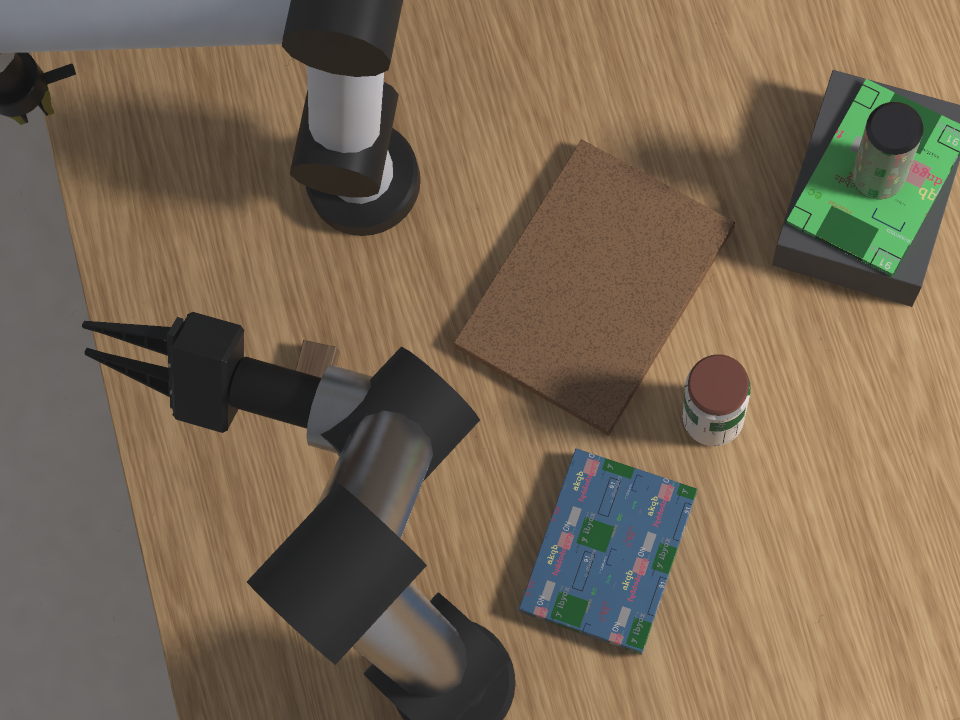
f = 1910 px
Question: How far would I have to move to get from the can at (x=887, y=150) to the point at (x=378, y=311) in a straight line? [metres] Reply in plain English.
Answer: A string stretched from the can at (x=887, y=150) to the point at (x=378, y=311) would measure 0.6 metres.

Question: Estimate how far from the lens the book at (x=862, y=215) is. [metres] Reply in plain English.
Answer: Looking through the camera, the book at (x=862, y=215) is about 1.9 metres away.

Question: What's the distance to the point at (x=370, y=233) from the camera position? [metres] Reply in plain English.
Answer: The camera sees the point at (x=370, y=233) at a depth of 2.0 metres.

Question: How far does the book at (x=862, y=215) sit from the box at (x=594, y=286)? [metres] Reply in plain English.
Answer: Straight-line distance, the box at (x=594, y=286) to the book at (x=862, y=215): 0.3 metres.

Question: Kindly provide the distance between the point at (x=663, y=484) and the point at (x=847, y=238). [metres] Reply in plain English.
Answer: A straight line from the point at (x=663, y=484) to the point at (x=847, y=238) would be 0.3 metres long.

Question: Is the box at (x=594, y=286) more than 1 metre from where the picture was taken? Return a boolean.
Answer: True

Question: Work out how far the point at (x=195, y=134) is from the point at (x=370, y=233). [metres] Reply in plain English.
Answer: A straight line from the point at (x=195, y=134) to the point at (x=370, y=233) would be 0.2 metres long.

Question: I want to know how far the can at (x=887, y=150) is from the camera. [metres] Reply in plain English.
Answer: The can at (x=887, y=150) sits 1.8 metres from the camera.

